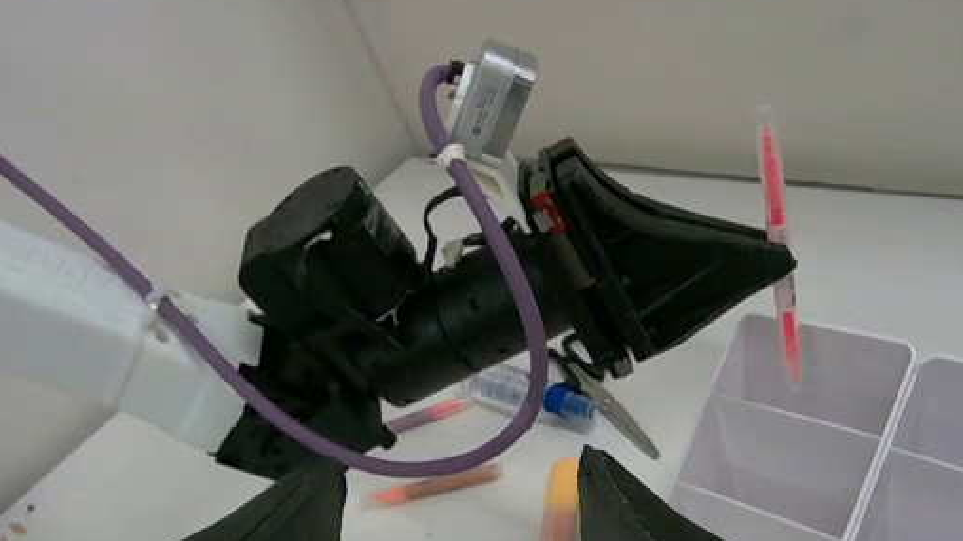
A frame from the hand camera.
* **the white organiser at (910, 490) offset from gripper (L/R):** 0.216m right
* **the orange highlighter at (561, 519) left-right offset from the gripper axis:** 0.058m right
